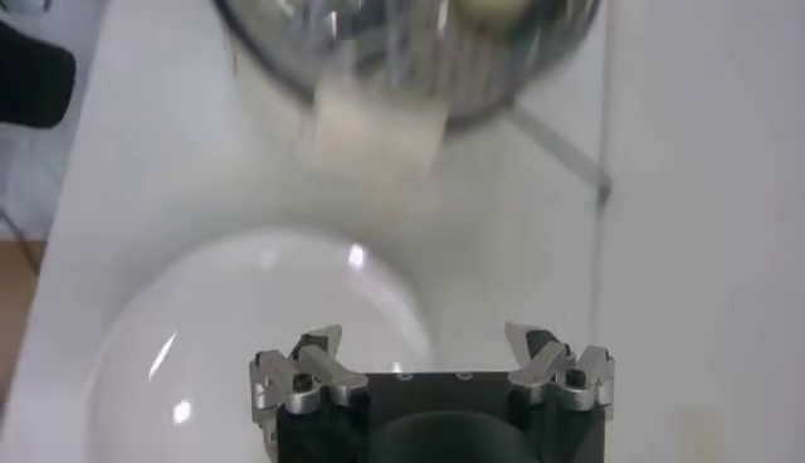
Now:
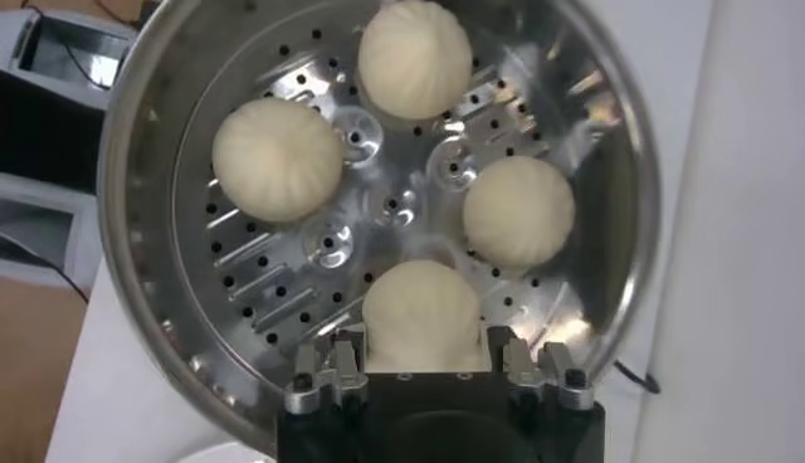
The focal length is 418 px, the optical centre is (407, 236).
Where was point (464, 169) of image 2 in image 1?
out of view
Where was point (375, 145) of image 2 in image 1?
out of view
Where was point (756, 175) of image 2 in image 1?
[661, 35]
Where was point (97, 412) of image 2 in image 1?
[98, 225]
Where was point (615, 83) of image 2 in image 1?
out of view
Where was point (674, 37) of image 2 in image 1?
out of view
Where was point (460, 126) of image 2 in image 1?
out of view
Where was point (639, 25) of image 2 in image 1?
out of view
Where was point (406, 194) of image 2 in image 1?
out of view
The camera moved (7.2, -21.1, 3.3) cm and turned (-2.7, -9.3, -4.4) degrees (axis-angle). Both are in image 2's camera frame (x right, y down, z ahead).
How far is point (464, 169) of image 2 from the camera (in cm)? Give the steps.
Same point in image 1: out of view, so can't triangulate
Estimated depth ≈ 29.5 cm
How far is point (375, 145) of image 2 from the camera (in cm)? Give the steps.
Same point in image 1: out of view, so can't triangulate
Estimated depth ≈ 28.5 cm
